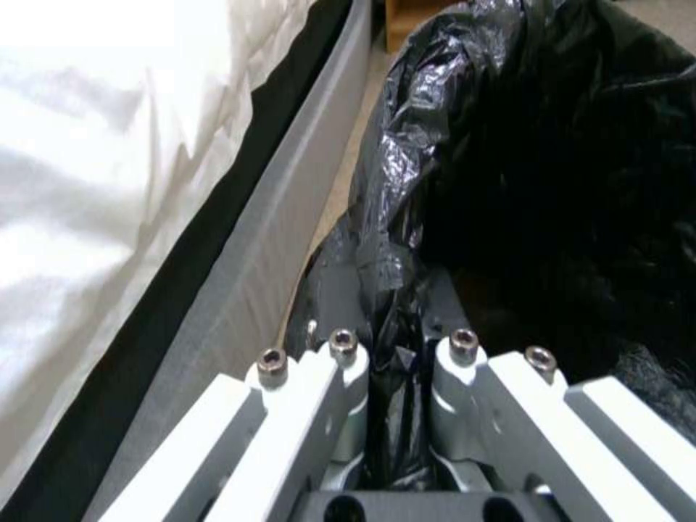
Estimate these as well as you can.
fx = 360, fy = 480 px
**70cm: is the spot at pixel (x=109, y=482) farther than that from the camera?**
No.

**5.9cm: is the spot at pixel (x=488, y=411) farther than that from the camera?**
Yes.

**9cm: is the spot at pixel (x=27, y=333) farther than that from the camera?**
Yes.

**40cm: is the spot at pixel (x=44, y=391) farther than that from the camera?**
No.

**200cm: is the spot at pixel (x=339, y=101) farther than that from the camera?**
No.

**6.1cm: is the spot at pixel (x=483, y=74) farther than that from the camera?**
Yes.

**Give me the depth of the spot at pixel (x=41, y=344).**
22.6cm.

